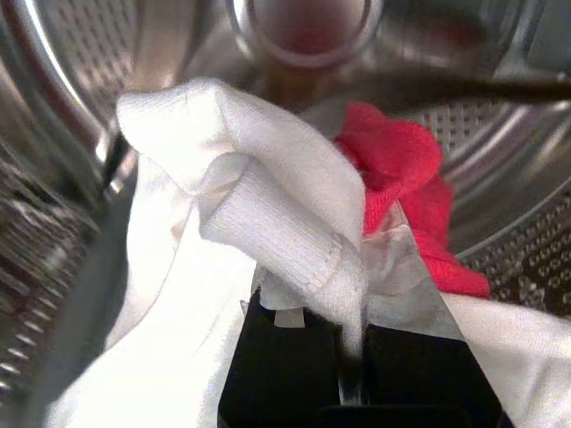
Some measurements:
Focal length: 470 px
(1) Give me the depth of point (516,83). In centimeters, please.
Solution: Around 38.6 centimeters.
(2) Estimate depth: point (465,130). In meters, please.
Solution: Around 0.404 meters.
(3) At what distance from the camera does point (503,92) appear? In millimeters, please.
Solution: Around 392 millimeters.
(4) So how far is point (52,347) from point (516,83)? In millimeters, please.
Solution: Around 416 millimeters.
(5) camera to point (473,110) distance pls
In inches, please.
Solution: Around 15.8 inches.
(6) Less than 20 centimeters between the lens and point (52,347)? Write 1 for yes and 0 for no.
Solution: 0
